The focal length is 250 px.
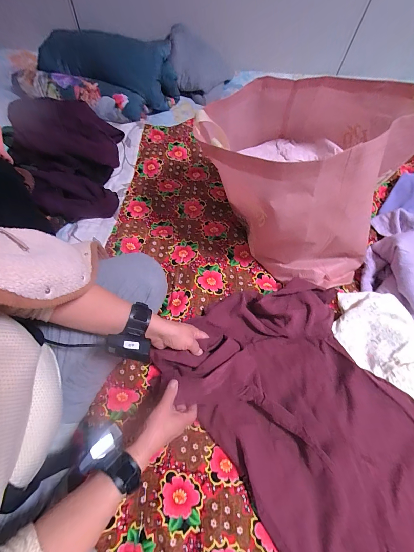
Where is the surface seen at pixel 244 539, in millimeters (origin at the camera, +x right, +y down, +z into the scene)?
(59, 424, 408)

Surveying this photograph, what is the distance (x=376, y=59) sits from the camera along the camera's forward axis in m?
1.12

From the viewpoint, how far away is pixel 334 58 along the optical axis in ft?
3.66

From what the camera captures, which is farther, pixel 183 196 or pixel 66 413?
pixel 183 196

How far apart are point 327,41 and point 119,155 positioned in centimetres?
99.1

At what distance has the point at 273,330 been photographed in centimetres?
55.1

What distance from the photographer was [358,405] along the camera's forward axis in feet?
1.48

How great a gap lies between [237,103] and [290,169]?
0.26 m

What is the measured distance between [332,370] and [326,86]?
22.13 inches

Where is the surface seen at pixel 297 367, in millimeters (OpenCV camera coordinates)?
(180, 183, 506)

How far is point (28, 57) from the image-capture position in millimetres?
972

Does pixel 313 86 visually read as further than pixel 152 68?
No

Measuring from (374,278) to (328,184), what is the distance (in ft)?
1.06

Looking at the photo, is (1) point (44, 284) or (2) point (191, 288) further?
(2) point (191, 288)

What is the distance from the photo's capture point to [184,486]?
0.44m

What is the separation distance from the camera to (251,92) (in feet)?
1.69

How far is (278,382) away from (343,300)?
9.68 inches

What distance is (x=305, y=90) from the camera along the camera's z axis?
525 millimetres

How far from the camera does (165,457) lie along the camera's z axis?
0.47 m

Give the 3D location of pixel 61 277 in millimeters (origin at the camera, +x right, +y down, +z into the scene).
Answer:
(-165, 1, 281)

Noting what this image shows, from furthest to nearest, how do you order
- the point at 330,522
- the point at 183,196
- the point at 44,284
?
the point at 183,196 > the point at 330,522 > the point at 44,284

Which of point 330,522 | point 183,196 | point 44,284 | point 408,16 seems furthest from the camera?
point 408,16

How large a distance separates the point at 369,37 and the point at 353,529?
5.124ft
